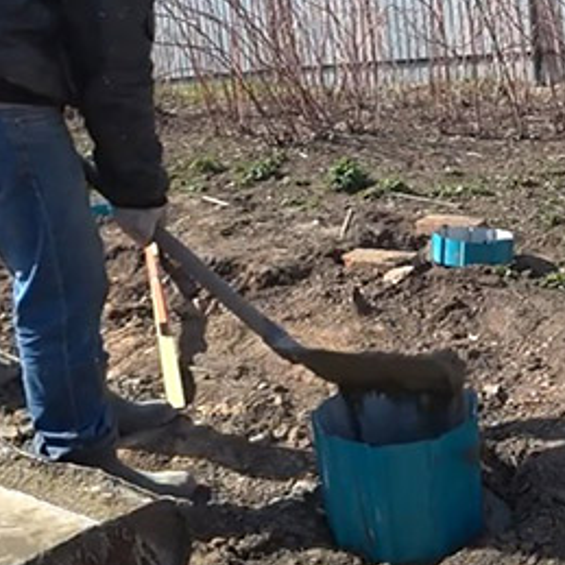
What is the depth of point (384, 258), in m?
4.180
